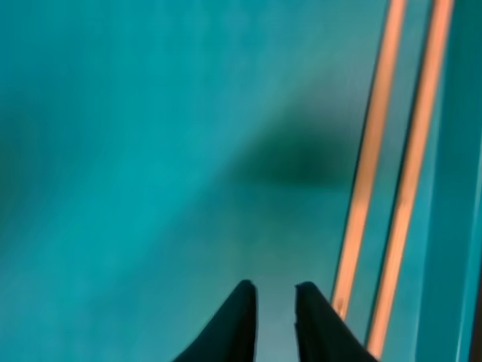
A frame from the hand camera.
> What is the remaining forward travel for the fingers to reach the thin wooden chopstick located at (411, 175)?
5.6cm.
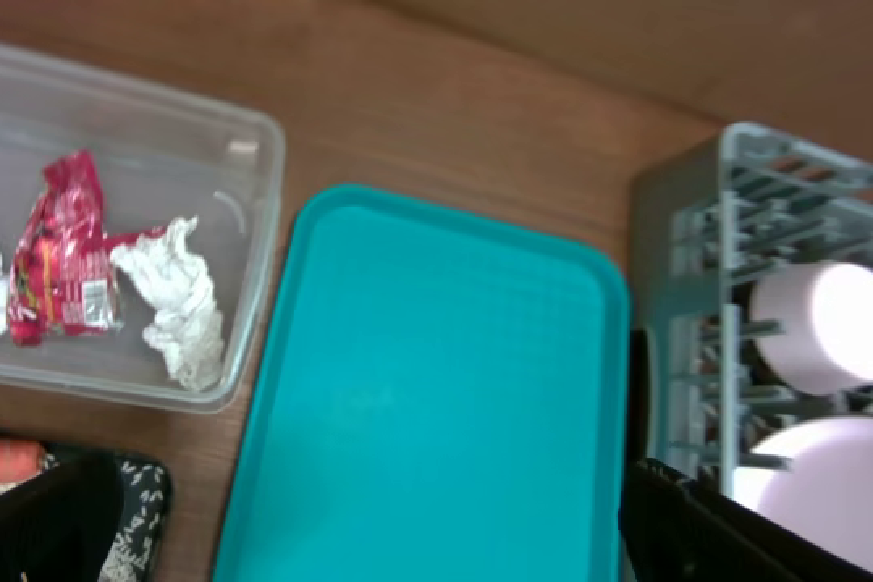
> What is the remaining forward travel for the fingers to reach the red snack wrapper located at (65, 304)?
24.6cm.
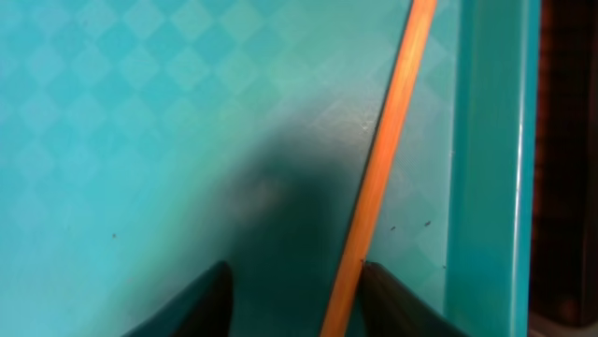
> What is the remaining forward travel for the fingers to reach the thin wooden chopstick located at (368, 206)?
1.1cm.
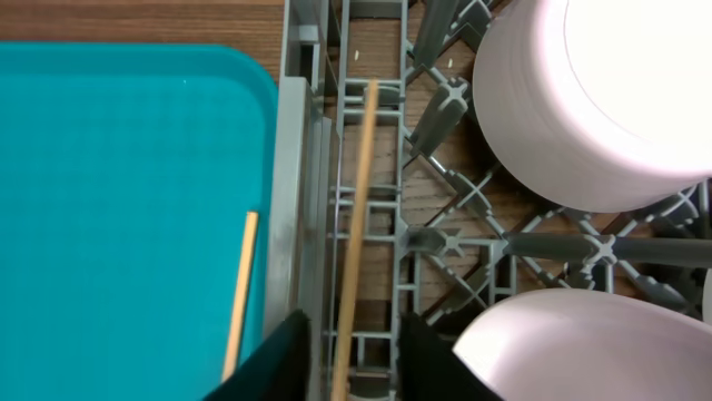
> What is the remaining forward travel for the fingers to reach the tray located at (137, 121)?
15.5cm.
